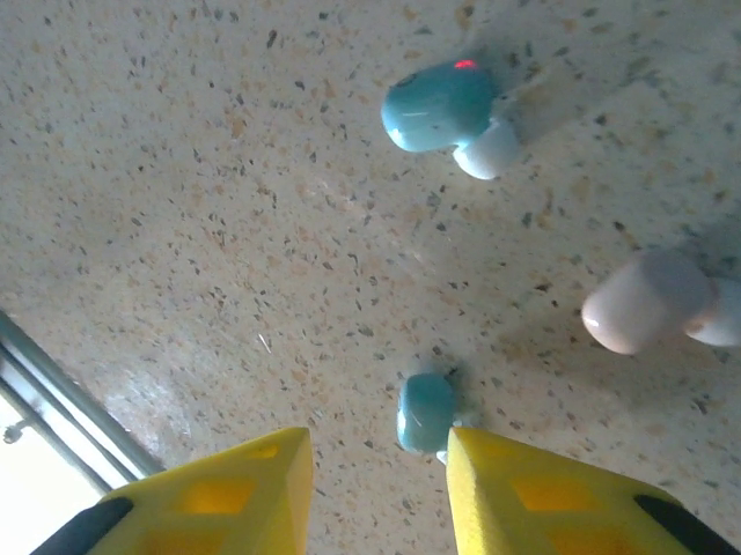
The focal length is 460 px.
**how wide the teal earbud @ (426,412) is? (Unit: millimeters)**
15

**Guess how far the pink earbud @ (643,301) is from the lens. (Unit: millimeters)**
81

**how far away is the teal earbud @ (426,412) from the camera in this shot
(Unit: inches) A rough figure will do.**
4

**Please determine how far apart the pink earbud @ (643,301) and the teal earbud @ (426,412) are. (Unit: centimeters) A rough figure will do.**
5

